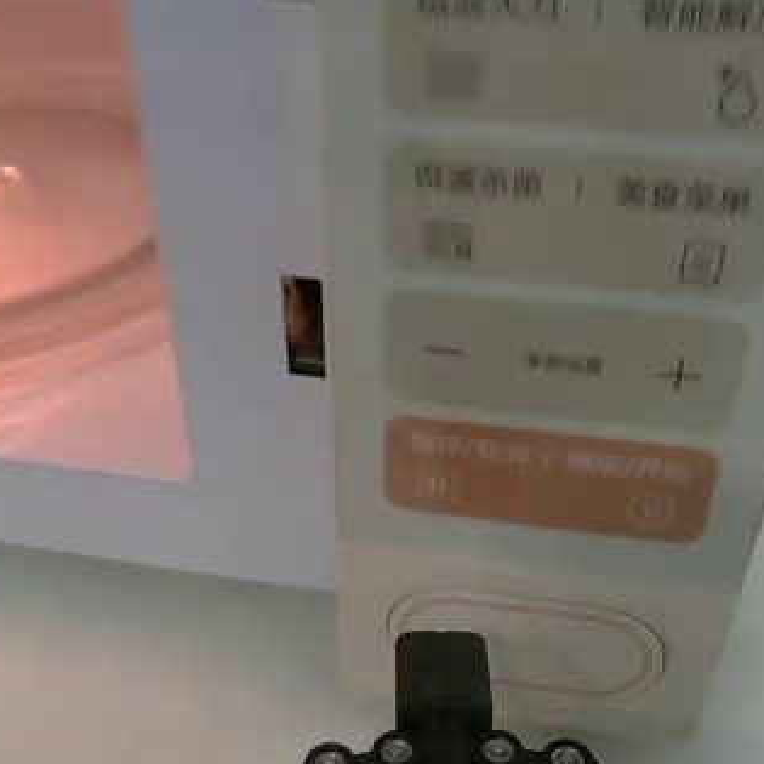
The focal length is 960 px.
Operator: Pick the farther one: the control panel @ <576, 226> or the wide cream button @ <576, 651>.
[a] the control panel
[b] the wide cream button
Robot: b
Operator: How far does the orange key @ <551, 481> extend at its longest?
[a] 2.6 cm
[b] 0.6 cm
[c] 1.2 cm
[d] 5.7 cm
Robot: d
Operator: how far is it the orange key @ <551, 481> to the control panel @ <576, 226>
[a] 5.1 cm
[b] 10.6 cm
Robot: a
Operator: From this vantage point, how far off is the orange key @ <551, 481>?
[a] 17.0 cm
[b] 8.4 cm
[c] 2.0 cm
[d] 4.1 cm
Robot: a
